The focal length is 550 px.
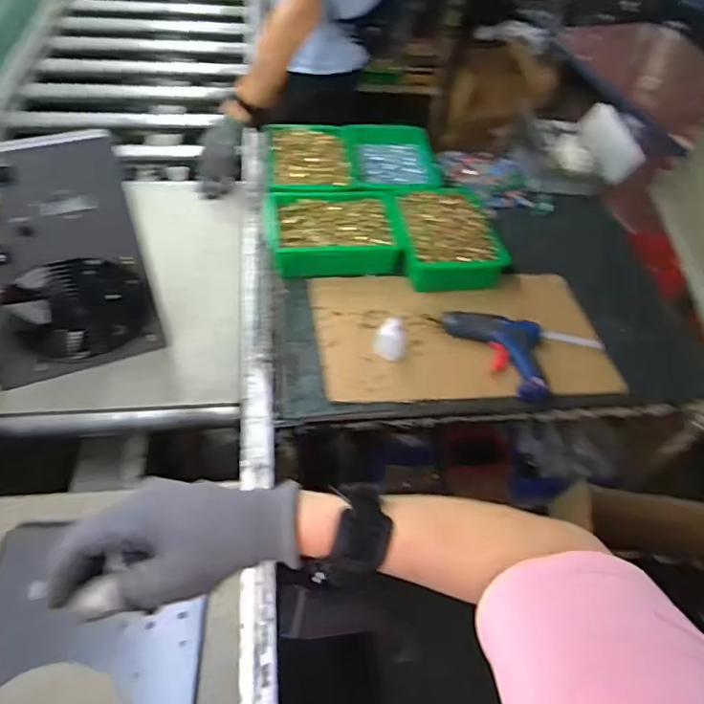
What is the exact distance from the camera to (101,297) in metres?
0.829

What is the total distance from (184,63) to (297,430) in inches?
64.23

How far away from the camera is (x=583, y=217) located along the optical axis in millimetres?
1319

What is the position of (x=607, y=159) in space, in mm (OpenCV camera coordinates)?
(603, -454, 1305)

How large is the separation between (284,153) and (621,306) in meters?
0.860

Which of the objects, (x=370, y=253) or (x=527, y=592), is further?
(x=370, y=253)

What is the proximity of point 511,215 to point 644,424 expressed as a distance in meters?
0.575

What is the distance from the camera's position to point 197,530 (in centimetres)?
31.1

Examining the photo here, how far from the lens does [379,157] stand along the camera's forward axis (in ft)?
4.294

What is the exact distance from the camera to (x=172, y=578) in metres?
0.310

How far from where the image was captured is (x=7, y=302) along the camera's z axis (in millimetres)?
763

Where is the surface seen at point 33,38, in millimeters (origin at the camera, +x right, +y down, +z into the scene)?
(-954, -940, 1662)

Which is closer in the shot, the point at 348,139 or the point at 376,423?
the point at 376,423

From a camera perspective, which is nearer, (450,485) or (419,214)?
(419,214)

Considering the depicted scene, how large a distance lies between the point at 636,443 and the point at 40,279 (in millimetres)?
1205

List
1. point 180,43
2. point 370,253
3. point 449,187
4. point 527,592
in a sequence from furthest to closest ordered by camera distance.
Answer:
point 180,43 → point 449,187 → point 370,253 → point 527,592

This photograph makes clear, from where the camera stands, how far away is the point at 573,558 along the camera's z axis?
0.318 m

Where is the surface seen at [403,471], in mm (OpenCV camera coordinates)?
(112, 261, 1213)

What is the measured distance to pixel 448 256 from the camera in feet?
3.402

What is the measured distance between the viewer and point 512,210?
137.4 cm

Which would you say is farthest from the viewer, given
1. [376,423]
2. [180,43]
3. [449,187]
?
[180,43]

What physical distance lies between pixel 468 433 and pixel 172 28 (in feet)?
5.881

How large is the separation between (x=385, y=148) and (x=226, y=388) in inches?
29.41
